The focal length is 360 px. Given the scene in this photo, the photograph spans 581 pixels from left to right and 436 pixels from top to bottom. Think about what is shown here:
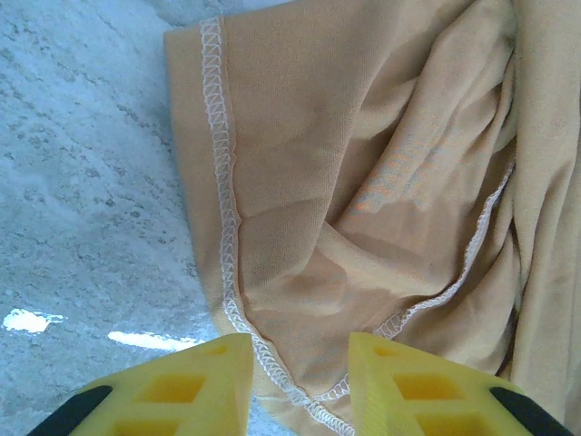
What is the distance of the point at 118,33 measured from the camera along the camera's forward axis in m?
0.104

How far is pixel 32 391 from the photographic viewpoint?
114 millimetres

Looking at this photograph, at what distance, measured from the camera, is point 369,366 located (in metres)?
0.071

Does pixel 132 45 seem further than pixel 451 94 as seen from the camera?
No

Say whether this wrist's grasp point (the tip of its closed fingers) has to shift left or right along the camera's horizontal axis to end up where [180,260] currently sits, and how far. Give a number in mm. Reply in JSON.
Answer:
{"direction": "left", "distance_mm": 41}

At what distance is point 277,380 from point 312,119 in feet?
0.320

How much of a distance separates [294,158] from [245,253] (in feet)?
0.121

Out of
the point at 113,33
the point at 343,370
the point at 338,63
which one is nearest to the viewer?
the point at 113,33

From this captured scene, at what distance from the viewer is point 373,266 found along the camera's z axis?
0.141 metres

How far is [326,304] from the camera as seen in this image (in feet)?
0.445

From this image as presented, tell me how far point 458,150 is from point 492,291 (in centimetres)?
6.9

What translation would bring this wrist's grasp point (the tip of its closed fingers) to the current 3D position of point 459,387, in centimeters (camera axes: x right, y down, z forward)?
(2.8, -0.5, -2.9)

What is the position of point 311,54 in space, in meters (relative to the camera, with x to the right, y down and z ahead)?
(0.006, -0.057, 0.125)

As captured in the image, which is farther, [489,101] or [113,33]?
[489,101]

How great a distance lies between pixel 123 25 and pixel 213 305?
9.3 cm

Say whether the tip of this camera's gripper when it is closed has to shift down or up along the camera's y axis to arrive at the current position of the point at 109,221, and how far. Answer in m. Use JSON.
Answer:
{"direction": "up", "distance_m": 0.034}

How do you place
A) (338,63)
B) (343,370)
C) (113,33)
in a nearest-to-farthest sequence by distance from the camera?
(113,33), (338,63), (343,370)

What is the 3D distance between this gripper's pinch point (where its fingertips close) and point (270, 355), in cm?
4.1

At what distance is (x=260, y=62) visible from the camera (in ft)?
0.393

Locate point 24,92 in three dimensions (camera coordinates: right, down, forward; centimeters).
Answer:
(-7.6, -3.5, 9.9)

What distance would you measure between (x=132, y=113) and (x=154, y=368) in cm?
7.6

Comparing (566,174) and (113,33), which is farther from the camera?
(566,174)

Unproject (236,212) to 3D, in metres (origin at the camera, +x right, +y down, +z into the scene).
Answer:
(-0.020, -0.002, 0.122)

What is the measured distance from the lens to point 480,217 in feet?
0.534

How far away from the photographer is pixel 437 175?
14.9cm

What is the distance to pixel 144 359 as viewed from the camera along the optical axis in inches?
4.92
